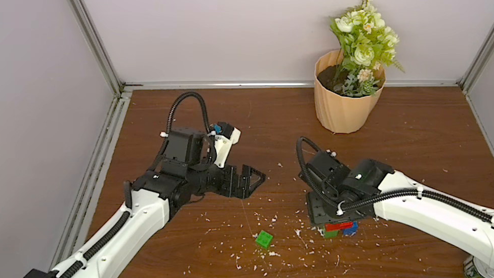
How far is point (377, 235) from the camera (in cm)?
90.5
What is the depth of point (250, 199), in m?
0.971
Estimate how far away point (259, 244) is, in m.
0.880
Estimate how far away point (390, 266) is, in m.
0.862
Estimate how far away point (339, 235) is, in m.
0.904
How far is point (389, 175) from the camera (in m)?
0.564
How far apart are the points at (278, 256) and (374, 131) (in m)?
0.477
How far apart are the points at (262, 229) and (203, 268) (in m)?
0.164
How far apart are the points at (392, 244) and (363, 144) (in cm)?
30.7
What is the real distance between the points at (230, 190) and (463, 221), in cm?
41.1
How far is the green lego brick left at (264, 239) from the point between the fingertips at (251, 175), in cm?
17.5
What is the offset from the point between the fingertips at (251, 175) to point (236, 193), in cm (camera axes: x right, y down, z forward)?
-2.7, 2.2, -9.4
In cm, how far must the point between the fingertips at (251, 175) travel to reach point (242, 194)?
10.4
